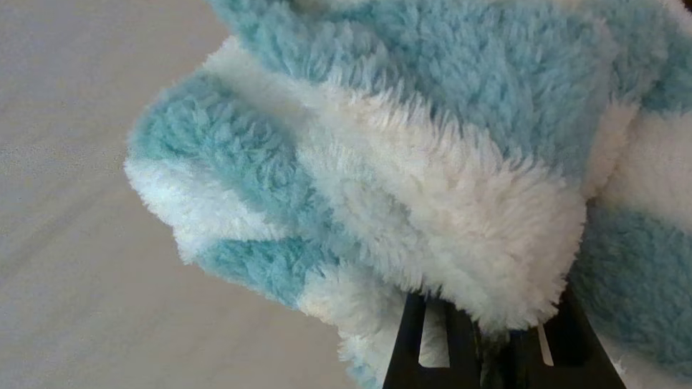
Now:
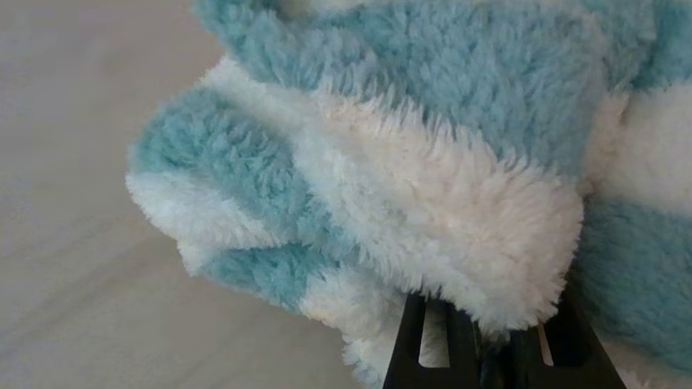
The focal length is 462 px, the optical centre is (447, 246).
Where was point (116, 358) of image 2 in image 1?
[71, 306]
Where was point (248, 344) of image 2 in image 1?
[144, 282]
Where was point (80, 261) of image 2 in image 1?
[37, 263]
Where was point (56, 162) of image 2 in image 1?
[6, 212]
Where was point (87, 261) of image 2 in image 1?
[41, 262]
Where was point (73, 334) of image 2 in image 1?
[45, 300]
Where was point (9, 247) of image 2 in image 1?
out of view
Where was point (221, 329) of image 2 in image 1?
[127, 278]
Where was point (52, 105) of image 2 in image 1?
out of view
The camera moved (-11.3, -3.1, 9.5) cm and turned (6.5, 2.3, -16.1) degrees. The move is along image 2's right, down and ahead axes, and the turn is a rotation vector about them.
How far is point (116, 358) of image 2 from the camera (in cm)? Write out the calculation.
Same point in image 1: (71, 306)
Lens distortion: small
Without the rotation = (71, 306) rotated by (-6.5, -2.3, 16.1) degrees = (26, 247)
Disparity in y = 247 - 358 = -111 px
Pixels from centre = 247 - 246 = 1 px
Depth = (focal length · move down - pixels from centre · move ahead) / disparity = (462 · (-3.1) - 1 · 9.5) / (-111) = (-1432.2 - 9.5) / (-111) = -1441.7 / (-111) = 13.0 cm
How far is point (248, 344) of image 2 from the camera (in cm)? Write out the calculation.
Same point in image 1: (144, 282)
Lens distortion: small
Without the rotation = (144, 282) rotated by (-6.5, -2.3, 16.1) degrees = (110, 245)
Disparity in x = 110 - 248 = -138 px
Pixels from centre = 110 - 447 = -337 px
Depth = (focal length · move right - pixels from centre · move ahead) / disparity = (462 · (-11.3) - (-337) · 9.5) / (-138) = (-5220.6 - (-3201.5)) / (-138) = -2019.1 / (-138) = 14.6 cm
